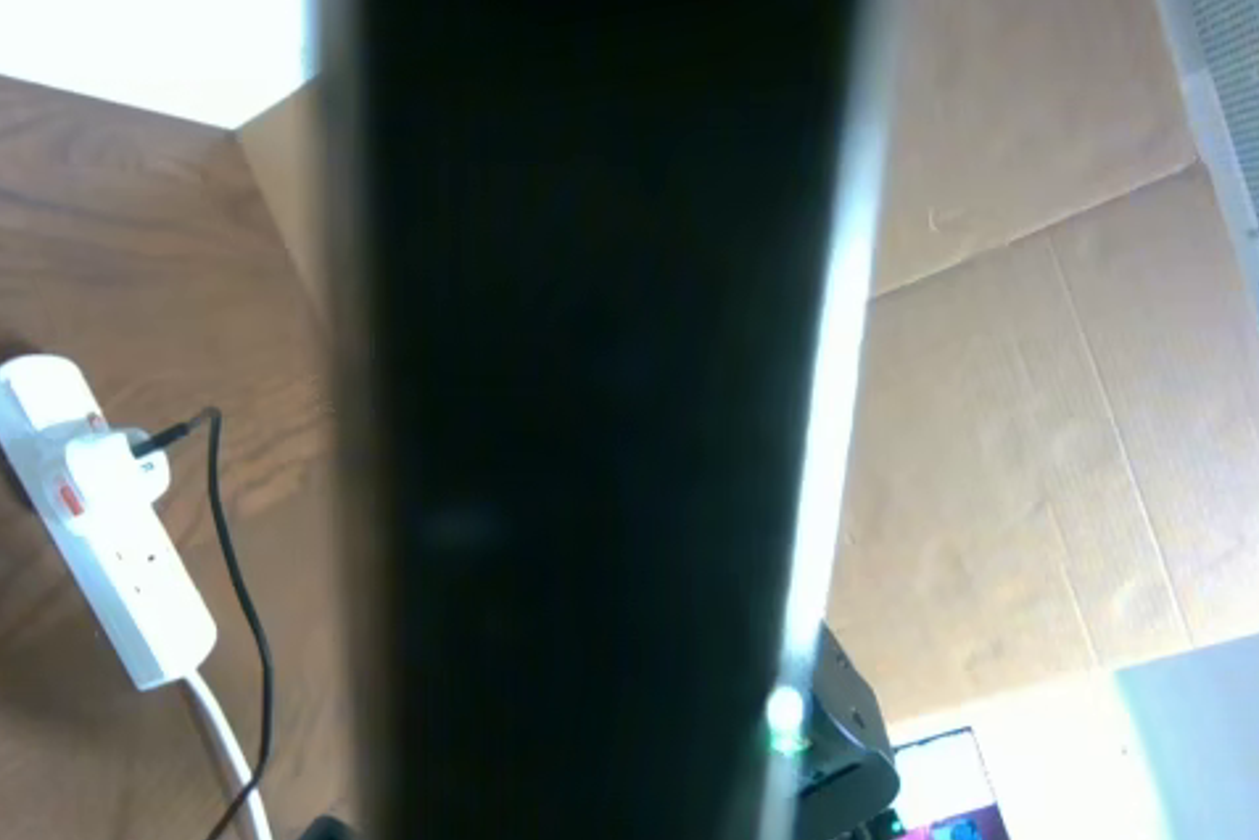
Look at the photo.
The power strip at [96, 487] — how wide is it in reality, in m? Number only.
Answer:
0.069
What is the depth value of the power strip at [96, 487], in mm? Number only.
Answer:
467
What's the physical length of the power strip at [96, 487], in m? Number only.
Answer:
0.205
